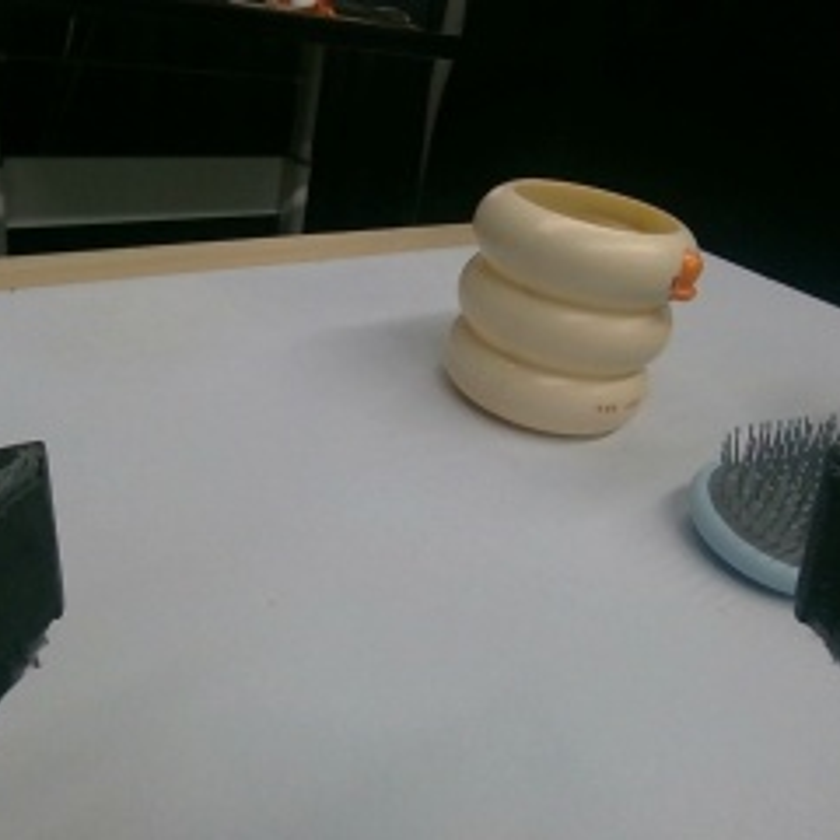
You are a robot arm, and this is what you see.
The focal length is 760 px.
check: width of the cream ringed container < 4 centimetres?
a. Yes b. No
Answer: b
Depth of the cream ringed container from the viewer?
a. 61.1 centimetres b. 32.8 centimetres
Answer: b
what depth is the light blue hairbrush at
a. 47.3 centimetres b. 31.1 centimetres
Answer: b
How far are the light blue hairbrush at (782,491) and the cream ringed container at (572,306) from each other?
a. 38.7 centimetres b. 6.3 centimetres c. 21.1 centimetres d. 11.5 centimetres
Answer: d
